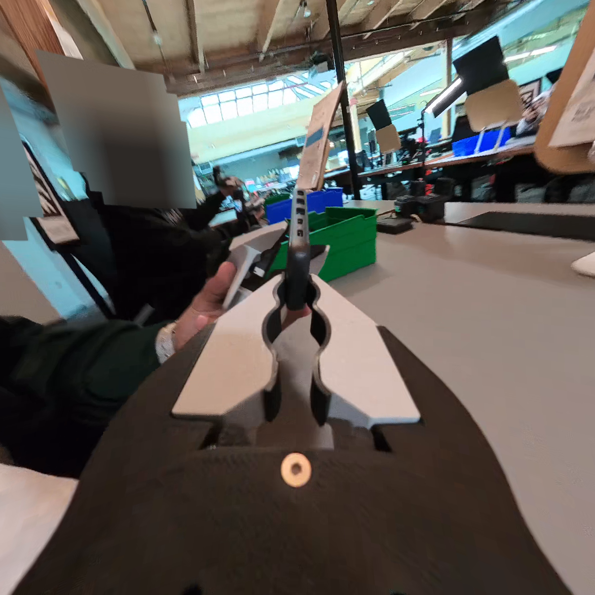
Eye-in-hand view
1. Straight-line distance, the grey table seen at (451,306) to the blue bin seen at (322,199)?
Approximately 70.0 cm.
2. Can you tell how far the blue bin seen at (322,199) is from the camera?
Approximately 90.3 cm.
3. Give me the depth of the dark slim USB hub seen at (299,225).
It's roughly 12.8 cm from the lens.
